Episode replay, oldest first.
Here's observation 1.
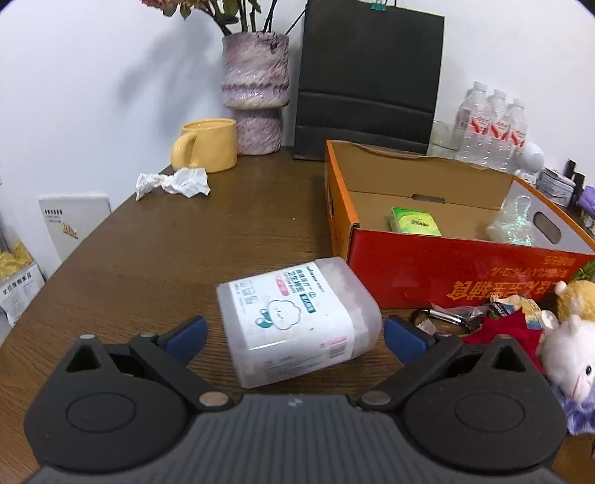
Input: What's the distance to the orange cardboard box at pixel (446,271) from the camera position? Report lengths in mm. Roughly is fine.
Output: roughly 179 millimetres
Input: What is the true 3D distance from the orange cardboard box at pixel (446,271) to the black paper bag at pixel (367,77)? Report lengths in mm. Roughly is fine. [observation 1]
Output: roughly 395 millimetres
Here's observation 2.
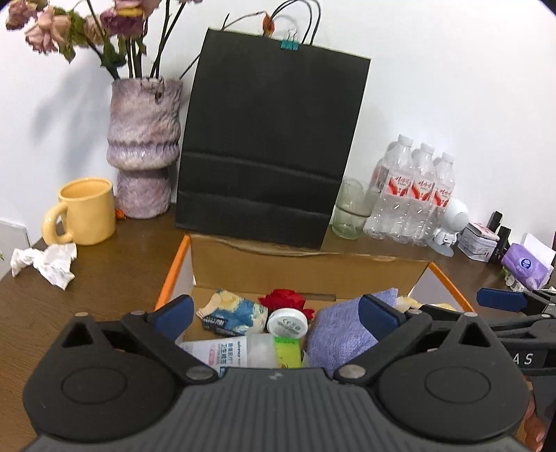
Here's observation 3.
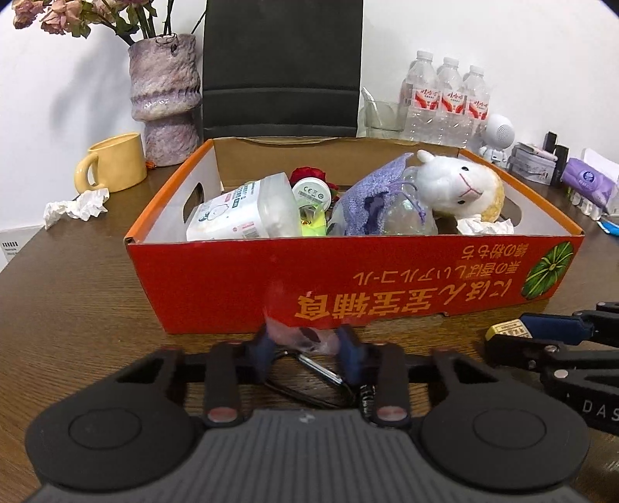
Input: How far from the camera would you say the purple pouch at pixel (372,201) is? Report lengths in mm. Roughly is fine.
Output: roughly 197 millimetres
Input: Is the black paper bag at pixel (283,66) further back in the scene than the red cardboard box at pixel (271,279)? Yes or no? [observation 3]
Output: yes
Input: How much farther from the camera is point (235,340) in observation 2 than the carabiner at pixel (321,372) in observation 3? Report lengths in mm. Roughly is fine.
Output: 32 millimetres
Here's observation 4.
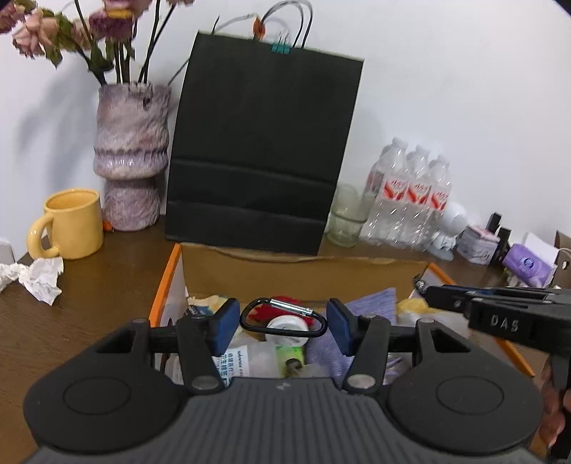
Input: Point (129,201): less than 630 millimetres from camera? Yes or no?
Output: yes
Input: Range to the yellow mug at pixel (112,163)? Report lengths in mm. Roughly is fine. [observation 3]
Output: roughly 346 millimetres
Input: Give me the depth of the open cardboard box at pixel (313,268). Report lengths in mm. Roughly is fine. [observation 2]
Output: roughly 307 millimetres
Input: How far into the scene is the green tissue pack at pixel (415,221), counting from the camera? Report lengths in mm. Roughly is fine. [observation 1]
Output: roughly 280 millimetres
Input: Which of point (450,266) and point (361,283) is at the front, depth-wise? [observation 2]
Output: point (361,283)
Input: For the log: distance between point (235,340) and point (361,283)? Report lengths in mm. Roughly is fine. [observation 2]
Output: roughly 206 millimetres
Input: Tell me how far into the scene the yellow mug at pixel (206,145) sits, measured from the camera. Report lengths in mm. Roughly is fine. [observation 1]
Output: roughly 400 millimetres
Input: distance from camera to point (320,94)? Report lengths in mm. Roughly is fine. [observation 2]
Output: roughly 339 millimetres
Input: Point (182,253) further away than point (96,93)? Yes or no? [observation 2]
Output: no
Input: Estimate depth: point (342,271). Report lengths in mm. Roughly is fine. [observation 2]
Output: roughly 315 millimetres
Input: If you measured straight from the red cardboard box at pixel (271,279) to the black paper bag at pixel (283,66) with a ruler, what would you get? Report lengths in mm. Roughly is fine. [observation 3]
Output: roughly 391 millimetres
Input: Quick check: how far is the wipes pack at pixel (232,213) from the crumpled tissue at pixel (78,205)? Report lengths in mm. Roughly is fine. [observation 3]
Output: roughly 296 millimetres
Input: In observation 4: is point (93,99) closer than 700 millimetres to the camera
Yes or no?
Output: yes
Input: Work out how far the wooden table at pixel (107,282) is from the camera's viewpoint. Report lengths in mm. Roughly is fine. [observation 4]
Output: roughly 278 millimetres
